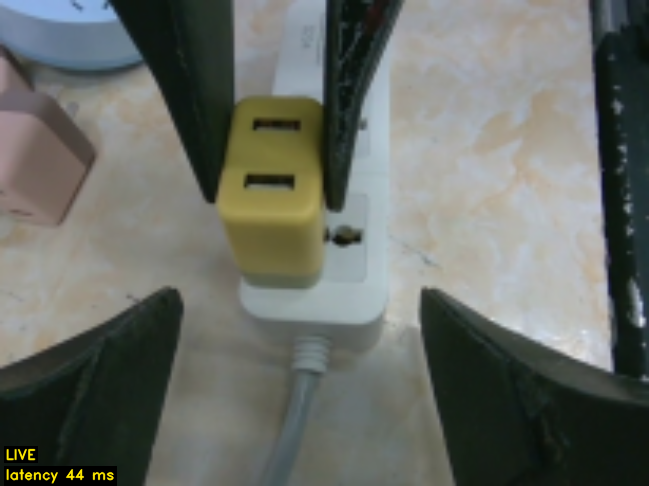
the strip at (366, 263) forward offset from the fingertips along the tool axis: 0.2 inches
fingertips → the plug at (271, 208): 2.1 inches
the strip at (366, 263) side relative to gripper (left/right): right
